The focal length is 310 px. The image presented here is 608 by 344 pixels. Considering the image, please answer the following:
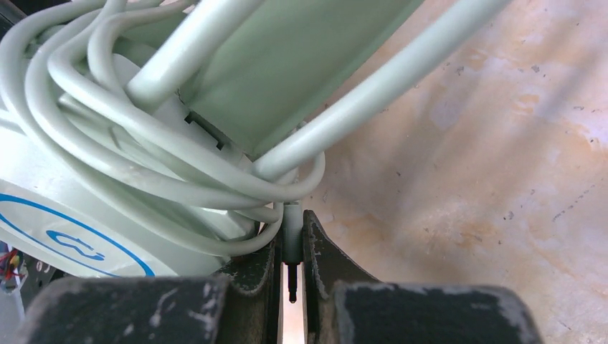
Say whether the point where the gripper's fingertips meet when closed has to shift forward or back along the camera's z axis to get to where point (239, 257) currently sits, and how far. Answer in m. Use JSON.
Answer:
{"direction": "back", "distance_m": 0.059}

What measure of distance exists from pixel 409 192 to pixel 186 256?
0.100 metres

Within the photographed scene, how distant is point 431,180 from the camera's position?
13.9 centimetres

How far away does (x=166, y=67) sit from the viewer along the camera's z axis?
0.068 m

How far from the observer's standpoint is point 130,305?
32 millimetres

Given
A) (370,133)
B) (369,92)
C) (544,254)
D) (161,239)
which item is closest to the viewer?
(369,92)

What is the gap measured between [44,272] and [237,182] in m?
0.324

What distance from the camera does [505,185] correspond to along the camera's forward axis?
12.4cm

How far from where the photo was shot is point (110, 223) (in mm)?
86

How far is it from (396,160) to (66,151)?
0.127 metres

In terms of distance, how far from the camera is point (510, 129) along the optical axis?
12.7 centimetres

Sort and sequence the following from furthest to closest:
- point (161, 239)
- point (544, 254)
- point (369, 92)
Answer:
point (544, 254), point (161, 239), point (369, 92)

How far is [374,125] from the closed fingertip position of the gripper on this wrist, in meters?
0.061

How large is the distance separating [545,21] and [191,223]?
157 mm

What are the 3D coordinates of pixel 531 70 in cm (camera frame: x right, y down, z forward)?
(9.4, -4.3, 12.6)

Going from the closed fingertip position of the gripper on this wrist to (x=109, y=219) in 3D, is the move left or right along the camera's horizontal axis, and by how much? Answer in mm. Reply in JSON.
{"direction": "left", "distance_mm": 50}

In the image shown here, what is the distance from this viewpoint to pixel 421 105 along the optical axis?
0.147 m

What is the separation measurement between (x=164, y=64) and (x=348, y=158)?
0.361 feet

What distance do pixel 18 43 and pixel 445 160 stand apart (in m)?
0.151

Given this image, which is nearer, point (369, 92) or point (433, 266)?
point (369, 92)

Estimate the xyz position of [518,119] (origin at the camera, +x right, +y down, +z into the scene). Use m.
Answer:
(0.088, -0.022, 0.126)

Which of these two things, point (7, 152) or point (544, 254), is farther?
point (544, 254)

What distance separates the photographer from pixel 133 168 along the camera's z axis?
7.3 centimetres

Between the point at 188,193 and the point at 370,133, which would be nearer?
the point at 188,193

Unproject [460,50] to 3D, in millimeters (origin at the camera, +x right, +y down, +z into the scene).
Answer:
(72, -57, 142)

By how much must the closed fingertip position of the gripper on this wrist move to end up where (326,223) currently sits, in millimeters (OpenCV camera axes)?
(16, 5, 14)

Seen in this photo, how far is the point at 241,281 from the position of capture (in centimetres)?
7.1
